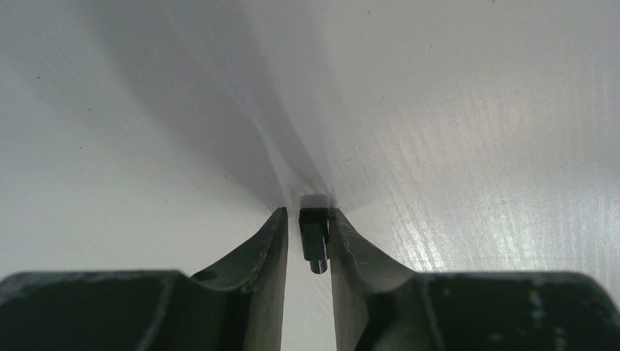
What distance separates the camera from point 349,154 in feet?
0.44

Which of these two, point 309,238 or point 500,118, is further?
point 309,238

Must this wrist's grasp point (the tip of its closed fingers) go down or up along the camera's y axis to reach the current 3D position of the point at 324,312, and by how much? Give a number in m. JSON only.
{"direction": "down", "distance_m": 0.064}

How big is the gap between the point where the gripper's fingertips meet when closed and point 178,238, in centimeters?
7.2

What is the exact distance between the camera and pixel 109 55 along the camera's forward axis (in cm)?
11.9

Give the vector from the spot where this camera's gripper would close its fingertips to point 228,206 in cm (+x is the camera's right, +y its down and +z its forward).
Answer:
(-3.9, -0.3, 0.3)

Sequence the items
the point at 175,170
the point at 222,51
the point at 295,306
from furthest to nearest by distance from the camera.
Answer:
the point at 295,306 → the point at 175,170 → the point at 222,51

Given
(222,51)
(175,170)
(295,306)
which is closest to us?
(222,51)

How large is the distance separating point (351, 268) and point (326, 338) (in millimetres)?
146

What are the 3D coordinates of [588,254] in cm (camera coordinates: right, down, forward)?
(13.8, 3.9, 15.5)

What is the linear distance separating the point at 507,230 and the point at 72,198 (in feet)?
0.70

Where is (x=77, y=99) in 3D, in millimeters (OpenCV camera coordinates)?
(-97, -32, 129)

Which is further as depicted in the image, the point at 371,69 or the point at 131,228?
the point at 131,228

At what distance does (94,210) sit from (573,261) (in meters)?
0.24

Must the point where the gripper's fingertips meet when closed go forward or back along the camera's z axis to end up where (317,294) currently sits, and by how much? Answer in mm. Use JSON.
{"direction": "forward", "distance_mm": 32}

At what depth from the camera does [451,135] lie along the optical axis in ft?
0.42

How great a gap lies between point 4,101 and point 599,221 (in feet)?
0.88

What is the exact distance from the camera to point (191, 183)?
5.79 inches

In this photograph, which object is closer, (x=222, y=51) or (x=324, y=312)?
(x=222, y=51)

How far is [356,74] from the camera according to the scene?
118 millimetres

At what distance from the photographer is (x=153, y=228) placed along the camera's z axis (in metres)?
0.16

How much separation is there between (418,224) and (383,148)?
0.04 meters

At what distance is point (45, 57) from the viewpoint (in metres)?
0.12

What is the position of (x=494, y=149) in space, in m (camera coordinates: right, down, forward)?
(0.076, -0.011, 0.130)

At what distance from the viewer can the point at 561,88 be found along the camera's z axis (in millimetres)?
116

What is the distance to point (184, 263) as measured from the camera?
174 mm

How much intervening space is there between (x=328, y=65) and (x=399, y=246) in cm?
9.6
